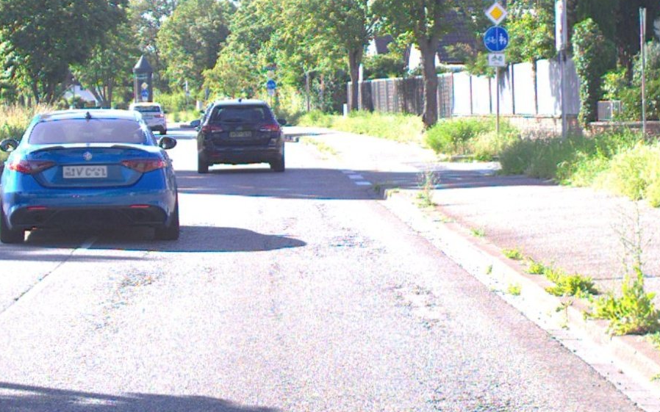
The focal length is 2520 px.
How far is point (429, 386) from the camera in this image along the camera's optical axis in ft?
43.8

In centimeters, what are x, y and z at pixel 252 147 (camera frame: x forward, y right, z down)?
(4970, -153, -115)

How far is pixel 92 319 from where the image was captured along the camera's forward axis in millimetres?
17268

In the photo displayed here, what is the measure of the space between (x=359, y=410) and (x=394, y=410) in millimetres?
183

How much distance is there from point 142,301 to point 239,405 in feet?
20.8

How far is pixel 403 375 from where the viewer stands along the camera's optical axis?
45.7 ft

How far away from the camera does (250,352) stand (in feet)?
49.4

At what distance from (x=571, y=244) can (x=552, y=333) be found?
6474 mm

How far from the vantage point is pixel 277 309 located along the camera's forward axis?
1808cm

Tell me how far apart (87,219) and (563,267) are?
23.1 ft

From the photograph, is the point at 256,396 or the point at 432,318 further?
the point at 432,318

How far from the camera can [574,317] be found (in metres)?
17.2

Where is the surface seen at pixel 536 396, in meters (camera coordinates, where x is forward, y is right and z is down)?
(13.05, 1.07, 0.98)

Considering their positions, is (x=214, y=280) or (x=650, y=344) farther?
(x=214, y=280)

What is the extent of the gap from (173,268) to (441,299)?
3754mm

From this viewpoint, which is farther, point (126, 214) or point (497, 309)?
point (126, 214)

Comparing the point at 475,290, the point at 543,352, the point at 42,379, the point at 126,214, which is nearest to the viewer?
the point at 42,379

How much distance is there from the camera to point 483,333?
16.3m

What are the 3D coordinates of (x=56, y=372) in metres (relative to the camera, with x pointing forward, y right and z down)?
(13.90, -1.51, 0.91)

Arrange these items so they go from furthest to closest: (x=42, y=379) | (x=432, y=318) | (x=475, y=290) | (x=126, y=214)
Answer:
1. (x=126, y=214)
2. (x=475, y=290)
3. (x=432, y=318)
4. (x=42, y=379)

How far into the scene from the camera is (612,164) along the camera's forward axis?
34.6m

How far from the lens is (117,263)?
2309cm

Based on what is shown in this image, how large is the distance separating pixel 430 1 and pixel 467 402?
5603 cm
